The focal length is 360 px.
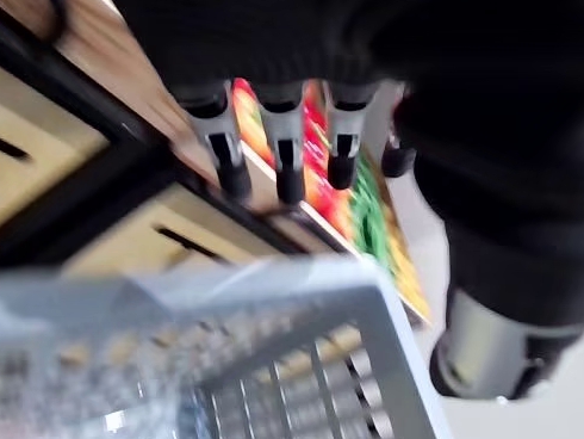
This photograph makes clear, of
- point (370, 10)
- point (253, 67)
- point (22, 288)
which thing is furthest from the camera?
point (22, 288)

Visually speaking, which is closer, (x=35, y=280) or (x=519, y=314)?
(x=519, y=314)

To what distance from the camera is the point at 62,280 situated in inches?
4.73

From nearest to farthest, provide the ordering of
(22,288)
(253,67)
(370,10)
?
1. (370,10)
2. (253,67)
3. (22,288)

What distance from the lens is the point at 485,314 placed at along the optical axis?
90mm

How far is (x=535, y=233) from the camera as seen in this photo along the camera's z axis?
0.07m

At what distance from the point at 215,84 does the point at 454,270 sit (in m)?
0.08

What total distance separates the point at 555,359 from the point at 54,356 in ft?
0.55

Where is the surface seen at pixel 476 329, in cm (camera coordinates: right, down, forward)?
(5.0, 3.0, 9.6)

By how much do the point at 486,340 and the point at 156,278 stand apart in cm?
11.7

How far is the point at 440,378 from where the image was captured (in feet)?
0.42

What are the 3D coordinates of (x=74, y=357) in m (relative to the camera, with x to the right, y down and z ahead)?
(-0.087, 0.056, 0.145)

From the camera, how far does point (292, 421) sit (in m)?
0.26

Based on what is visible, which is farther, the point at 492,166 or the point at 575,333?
the point at 575,333

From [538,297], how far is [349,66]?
0.06 m

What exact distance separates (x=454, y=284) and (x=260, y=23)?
0.246 ft

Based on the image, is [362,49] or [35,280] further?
[35,280]

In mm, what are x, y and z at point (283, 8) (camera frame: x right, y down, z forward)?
(-2, -38, 67)

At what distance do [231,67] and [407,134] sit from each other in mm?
42

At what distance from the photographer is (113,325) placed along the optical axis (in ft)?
0.42

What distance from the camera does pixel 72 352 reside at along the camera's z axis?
136 millimetres

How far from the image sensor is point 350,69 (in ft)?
0.25

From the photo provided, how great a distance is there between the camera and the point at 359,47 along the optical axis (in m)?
0.07
